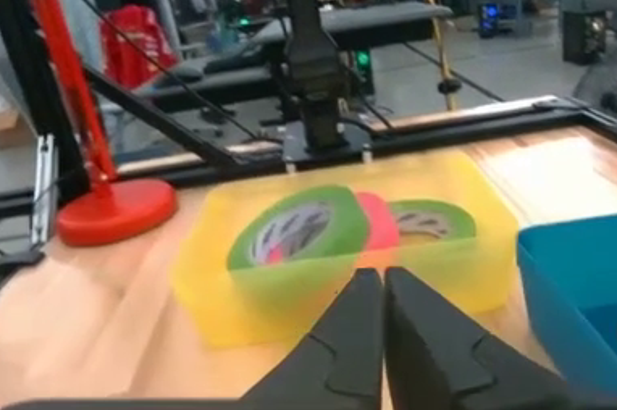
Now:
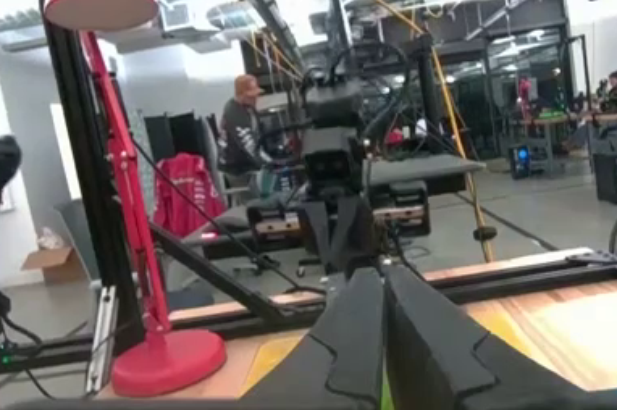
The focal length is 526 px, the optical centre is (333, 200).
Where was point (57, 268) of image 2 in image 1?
[6, 132]
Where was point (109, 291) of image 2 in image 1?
[46, 140]
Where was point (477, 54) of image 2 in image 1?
out of view
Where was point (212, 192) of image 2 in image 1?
[165, 49]
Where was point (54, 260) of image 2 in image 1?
[2, 124]
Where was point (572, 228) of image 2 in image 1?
[535, 86]
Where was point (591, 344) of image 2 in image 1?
[552, 185]
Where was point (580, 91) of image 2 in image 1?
out of view
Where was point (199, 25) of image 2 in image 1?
out of view
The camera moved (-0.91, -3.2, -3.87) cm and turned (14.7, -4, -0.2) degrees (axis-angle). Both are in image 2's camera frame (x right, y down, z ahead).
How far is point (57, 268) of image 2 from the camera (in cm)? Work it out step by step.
In image 1: (6, 132)
Lens distortion: small
With the camera's turn undone = (6, 132) rotated by (-14.7, 4, 0.2) degrees = (55, 267)
Shift in x = 55 - 57 = -2 px, too small to triangulate
Depth by eye ≈ 524.7 cm
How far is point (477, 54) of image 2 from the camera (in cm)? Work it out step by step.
In image 1: out of view, so can't triangulate
Depth by eye ≈ 588.0 cm
